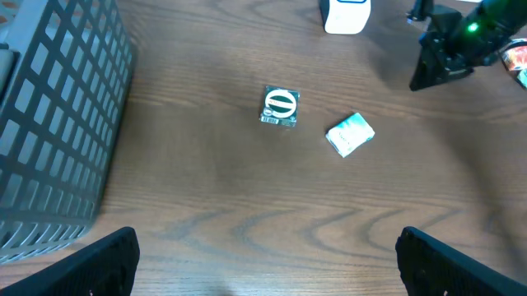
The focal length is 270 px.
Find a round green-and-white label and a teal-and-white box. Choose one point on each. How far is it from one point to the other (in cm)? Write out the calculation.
Round green-and-white label: at (281, 106), depth ~ 47.7 cm
Teal-and-white box: at (351, 134), depth ~ 47.3 cm
Difference in the image plane ~ 13.3 cm
Depth difference = 47.7 - 47.3 = 0.4 cm
Straight-line distance = sqrt(difference in the image plane**2 + depth difference**2) = sqrt(13.3**2 + 0.4**2) = 13.3 cm
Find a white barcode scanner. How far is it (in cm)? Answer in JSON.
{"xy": [344, 15], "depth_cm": 54.3}
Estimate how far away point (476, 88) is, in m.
0.584
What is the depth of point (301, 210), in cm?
44.4
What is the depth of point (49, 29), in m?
0.231
